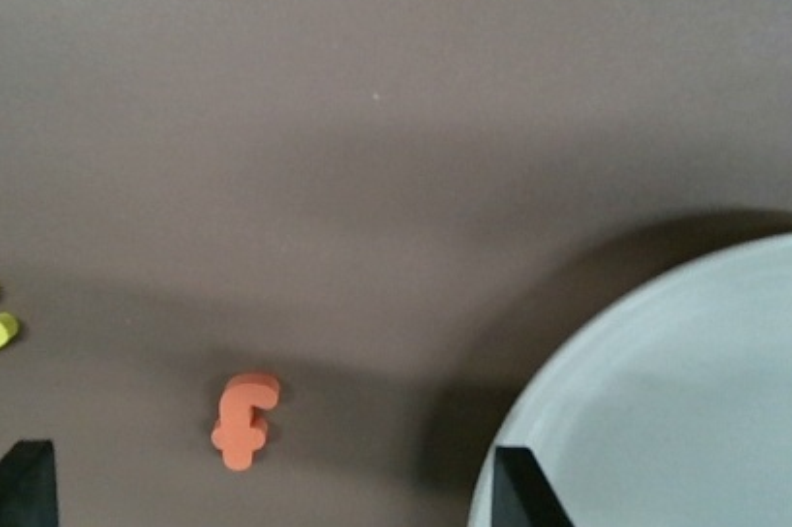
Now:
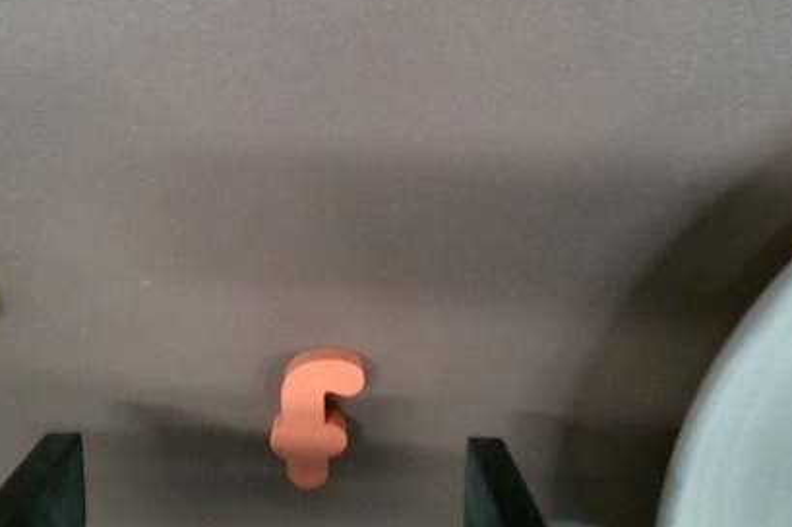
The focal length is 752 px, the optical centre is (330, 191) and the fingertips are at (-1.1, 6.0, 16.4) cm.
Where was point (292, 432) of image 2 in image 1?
[227, 433]
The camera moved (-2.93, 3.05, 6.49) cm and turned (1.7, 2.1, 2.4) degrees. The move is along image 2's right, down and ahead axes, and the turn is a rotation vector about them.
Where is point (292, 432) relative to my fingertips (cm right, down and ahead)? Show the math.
Same point in image 1: (227, 433)
Lens distortion: small
With the camera's turn undone = (227, 433) rotated by (-1.7, -2.1, -2.4) degrees = (208, 464)
Disparity in x = 208 - 292 = -84 px
Pixels from centre = 208 - 330 = -122 px
Depth = (focal length * move right - pixels from centre * move ahead) / disparity = (752 * (-2.93) - (-122) * 6.49) / (-84) = (-2203.36 - (-791.78)) / (-84) = -1411.58 / (-84) = 16.8 cm
Right of the camera = (x - centre x) * depth / focal length = (292 - 330) * 16.8 / 752 = -0.8 cm
Down from the camera = (y - centre y) * depth / focal length = (432 - 191) * 16.8 / 752 = 5.4 cm
From the fingertips = (right, down, depth) - fingertips = (-0.8, 5.4, 16.8) - (-1.1, 6.0, 16.4) = (0.3, -0.6, 0.4) cm
Between the fingers? yes
